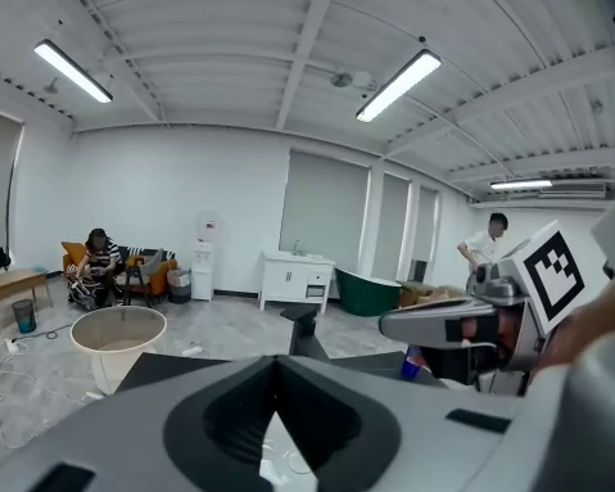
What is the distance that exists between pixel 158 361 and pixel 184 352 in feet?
4.146

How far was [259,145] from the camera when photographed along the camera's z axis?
2.733 meters

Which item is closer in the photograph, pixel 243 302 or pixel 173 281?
pixel 173 281

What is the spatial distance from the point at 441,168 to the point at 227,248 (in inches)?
167.74

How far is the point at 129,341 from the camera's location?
2.994 ft

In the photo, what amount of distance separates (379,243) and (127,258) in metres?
4.132

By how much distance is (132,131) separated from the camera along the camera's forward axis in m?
2.063

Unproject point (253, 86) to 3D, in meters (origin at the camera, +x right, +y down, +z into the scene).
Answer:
(-0.552, -1.898, 1.897)

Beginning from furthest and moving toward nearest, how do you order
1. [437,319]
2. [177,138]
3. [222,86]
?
[177,138], [222,86], [437,319]

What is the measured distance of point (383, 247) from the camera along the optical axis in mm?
3606

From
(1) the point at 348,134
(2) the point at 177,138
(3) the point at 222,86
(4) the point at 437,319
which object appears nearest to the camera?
(4) the point at 437,319

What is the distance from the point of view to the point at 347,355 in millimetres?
1723

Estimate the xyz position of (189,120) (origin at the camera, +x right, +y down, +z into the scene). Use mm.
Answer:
(-1600, -1865, 2213)

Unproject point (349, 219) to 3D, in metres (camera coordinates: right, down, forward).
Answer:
(0.731, -0.466, 3.364)

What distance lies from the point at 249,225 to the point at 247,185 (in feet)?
1.955

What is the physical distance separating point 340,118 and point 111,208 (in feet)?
12.035

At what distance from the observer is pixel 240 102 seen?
218.2cm

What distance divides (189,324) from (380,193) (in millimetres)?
3533

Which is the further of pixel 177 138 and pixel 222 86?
pixel 177 138

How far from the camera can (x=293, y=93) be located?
1.854 metres

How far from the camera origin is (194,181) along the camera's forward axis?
8.089 feet

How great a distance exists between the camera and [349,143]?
2.920m

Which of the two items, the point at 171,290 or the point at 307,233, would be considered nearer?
the point at 171,290
